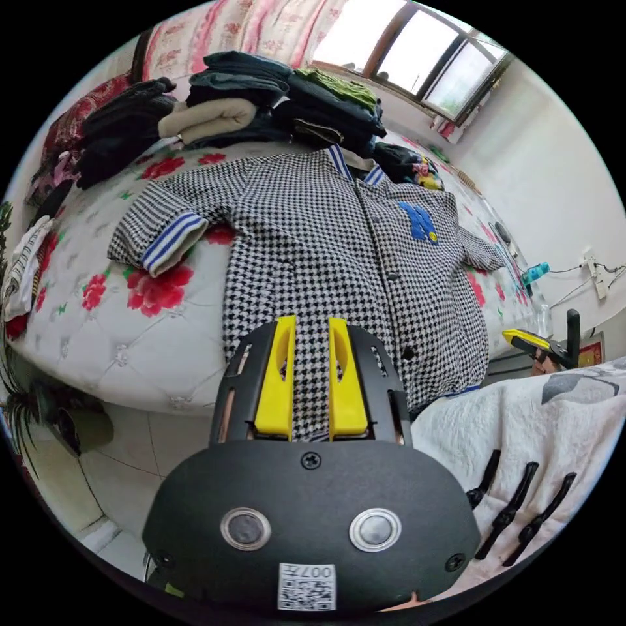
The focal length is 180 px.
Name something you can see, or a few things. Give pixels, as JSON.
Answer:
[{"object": "flowered bed", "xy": [130, 326]}]

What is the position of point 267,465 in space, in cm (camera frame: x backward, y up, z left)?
(-4.4, -4.4, 1.5)

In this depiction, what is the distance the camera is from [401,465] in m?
0.04

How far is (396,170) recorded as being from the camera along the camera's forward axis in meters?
0.47

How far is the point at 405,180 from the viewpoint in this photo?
48.2 cm

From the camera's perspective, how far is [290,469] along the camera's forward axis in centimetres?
4.4

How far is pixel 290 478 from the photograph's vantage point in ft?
0.14

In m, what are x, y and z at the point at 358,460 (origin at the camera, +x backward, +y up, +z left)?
(-0.046, -0.044, -0.013)

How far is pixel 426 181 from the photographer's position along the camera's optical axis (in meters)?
0.44

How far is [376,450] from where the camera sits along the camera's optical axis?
49mm

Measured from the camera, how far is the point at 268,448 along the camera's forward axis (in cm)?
4.9
